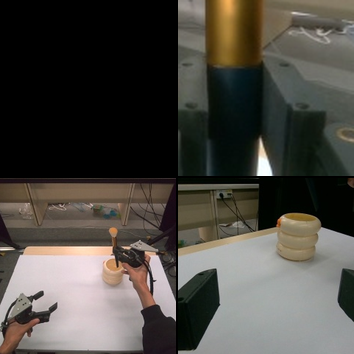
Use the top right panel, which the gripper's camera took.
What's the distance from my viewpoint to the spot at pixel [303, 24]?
7.0 feet or so.
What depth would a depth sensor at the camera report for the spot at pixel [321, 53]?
I'd estimate 6.1 feet.
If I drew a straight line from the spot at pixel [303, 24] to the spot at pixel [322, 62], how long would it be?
Around 1.5 feet, point to point.
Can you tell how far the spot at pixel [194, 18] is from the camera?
The spot at pixel [194, 18] sits about 7.8 feet away.
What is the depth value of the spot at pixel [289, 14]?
Approximately 6.9 feet.
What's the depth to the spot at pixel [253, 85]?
It's 0.3 feet away.
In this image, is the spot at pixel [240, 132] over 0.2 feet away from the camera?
yes
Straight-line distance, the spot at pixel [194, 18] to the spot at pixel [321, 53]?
Around 3.4 feet.
